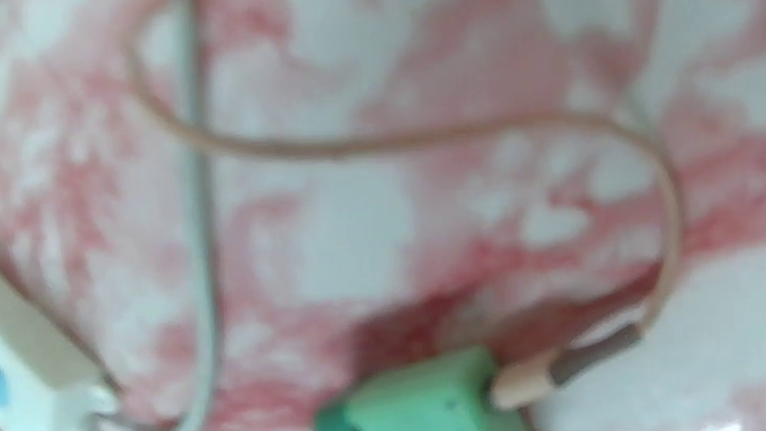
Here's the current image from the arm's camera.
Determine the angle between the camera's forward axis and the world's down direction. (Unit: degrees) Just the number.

27

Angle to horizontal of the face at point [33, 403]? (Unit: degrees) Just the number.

2

